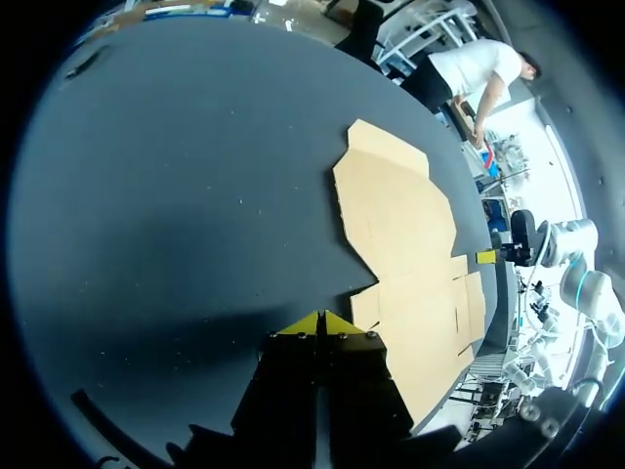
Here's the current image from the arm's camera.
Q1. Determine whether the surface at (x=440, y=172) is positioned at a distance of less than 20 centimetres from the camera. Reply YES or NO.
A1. NO

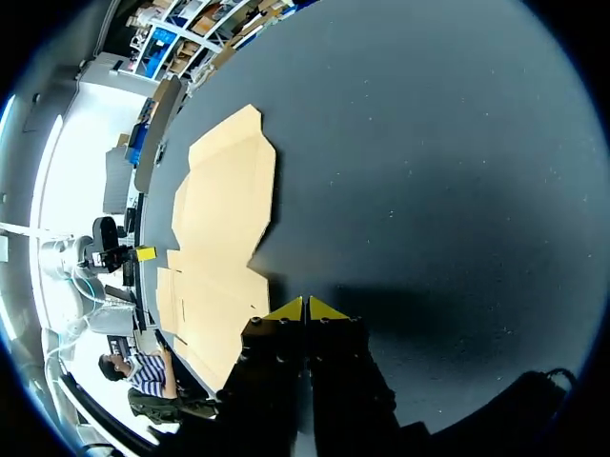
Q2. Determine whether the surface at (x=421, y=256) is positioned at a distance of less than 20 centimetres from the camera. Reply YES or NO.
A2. YES

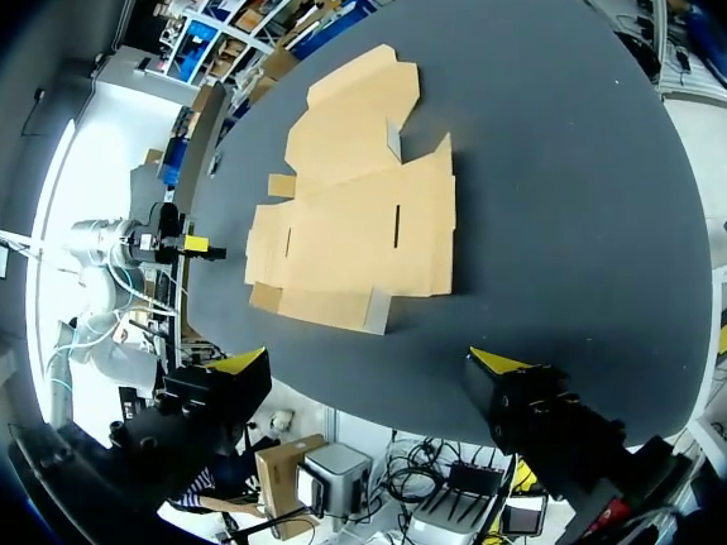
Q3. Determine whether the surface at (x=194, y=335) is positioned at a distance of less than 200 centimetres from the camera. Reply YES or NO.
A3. YES

